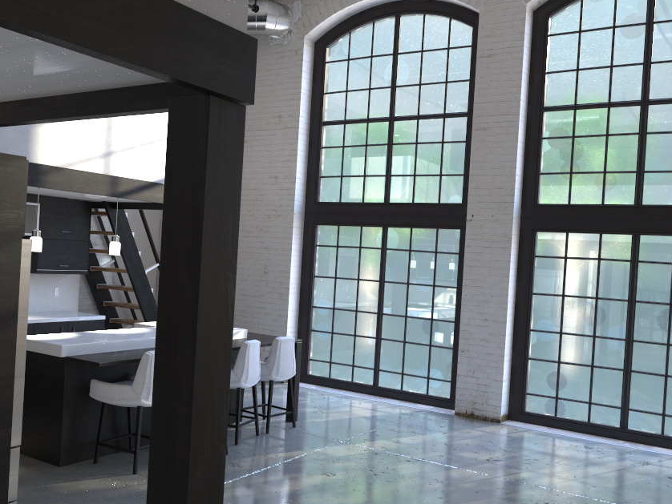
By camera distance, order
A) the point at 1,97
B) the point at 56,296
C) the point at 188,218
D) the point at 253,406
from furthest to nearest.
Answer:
the point at 56,296 → the point at 253,406 → the point at 1,97 → the point at 188,218

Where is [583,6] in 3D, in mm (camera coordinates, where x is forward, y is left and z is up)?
(8123, -2762, 2743)

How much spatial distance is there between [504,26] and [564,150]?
157 cm

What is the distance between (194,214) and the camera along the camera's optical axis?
6.45ft

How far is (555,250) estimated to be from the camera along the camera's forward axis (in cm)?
817

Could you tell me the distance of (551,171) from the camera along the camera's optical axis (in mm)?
8235

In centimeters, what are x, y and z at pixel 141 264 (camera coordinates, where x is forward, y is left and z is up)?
(916, 253, -16)

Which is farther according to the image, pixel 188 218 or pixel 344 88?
pixel 344 88

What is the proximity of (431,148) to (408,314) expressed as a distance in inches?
83.3

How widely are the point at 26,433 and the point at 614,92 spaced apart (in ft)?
22.3

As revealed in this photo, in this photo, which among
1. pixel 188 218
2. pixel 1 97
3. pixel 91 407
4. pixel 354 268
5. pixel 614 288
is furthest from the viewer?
pixel 354 268

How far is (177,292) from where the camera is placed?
1.99 metres

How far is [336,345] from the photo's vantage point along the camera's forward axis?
380 inches

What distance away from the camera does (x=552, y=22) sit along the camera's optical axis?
8296 mm

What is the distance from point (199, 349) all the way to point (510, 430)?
644 cm

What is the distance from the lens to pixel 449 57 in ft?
29.3

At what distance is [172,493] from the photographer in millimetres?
1971

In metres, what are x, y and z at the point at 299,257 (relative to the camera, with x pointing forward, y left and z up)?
(9.86, 0.51, -0.08)

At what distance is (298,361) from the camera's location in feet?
24.6

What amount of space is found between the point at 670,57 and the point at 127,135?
5.63m

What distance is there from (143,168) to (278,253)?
130 inches

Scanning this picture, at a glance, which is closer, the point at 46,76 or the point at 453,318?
the point at 46,76

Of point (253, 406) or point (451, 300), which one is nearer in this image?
point (253, 406)
